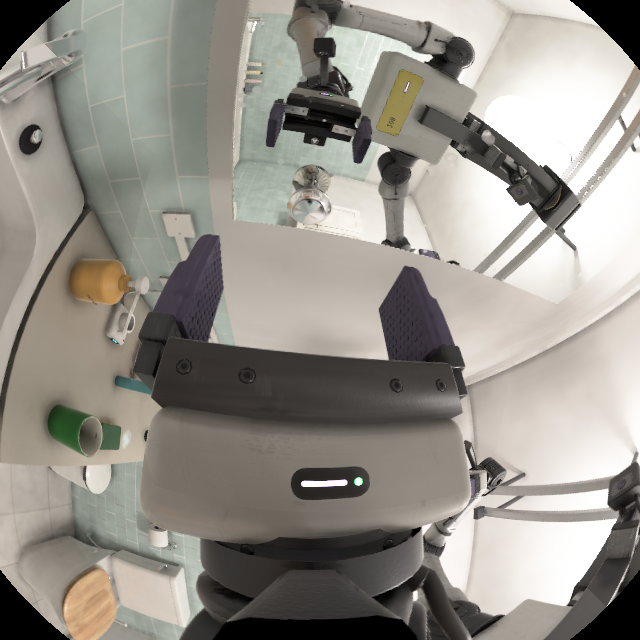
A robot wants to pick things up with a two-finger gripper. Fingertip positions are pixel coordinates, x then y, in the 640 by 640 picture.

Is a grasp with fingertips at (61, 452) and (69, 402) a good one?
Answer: No

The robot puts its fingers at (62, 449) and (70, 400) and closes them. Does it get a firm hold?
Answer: No

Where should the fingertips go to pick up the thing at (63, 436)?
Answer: [[75, 454], [85, 409]]

